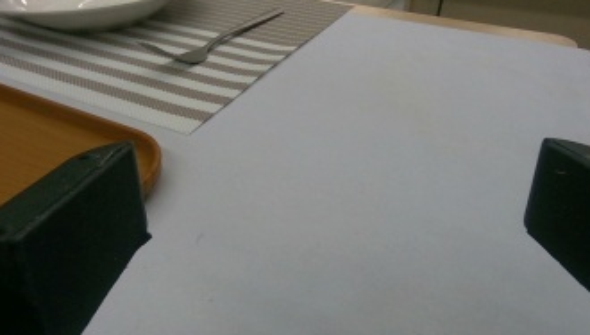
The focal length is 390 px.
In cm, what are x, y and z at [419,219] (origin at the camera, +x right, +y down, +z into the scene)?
(5.8, 2.4, 18.0)

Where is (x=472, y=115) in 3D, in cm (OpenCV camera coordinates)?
(11.9, -3.5, 25.5)

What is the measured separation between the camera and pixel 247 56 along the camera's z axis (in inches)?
12.94

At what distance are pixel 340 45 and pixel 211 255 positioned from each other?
0.248 metres

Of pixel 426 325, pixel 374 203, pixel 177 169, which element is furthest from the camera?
pixel 177 169

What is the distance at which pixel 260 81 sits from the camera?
29.4 centimetres

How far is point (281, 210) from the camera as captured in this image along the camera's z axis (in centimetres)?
18.7

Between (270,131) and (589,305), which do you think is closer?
(589,305)

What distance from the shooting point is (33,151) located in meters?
0.218

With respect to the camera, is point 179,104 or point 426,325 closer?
point 426,325

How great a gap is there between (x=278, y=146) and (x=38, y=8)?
0.339 metres

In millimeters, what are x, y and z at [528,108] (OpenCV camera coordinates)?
(161, -41, 261)

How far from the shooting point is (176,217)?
18.4cm

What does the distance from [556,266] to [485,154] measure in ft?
0.259

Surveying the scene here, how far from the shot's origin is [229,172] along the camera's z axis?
210 mm

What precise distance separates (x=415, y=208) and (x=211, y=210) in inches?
3.85

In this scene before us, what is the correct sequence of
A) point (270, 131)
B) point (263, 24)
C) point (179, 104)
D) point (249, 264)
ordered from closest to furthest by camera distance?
point (249, 264)
point (270, 131)
point (179, 104)
point (263, 24)

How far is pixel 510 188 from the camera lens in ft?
0.645

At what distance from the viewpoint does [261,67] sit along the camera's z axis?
12.19 inches

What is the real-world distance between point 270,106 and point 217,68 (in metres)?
0.074

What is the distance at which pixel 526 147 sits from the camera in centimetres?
22.5

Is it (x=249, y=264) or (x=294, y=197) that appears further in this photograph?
(x=294, y=197)

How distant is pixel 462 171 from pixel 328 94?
11.1cm
